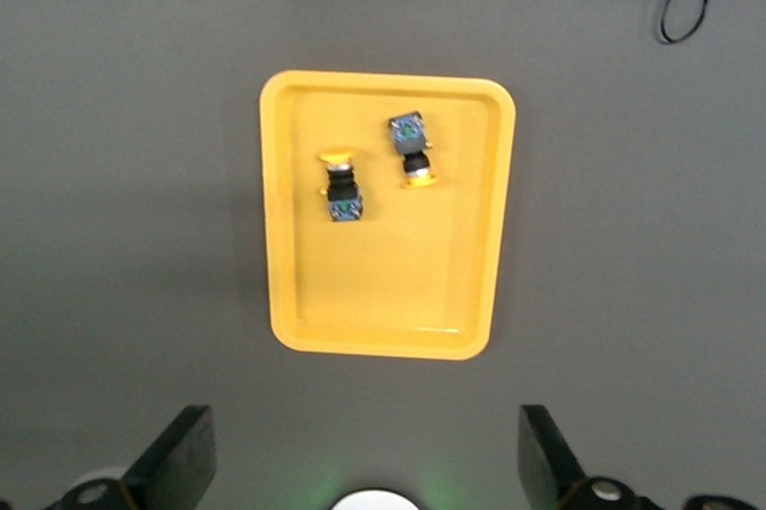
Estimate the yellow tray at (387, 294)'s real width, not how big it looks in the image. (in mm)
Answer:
268 mm
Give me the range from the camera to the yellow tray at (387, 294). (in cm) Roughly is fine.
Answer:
65 cm
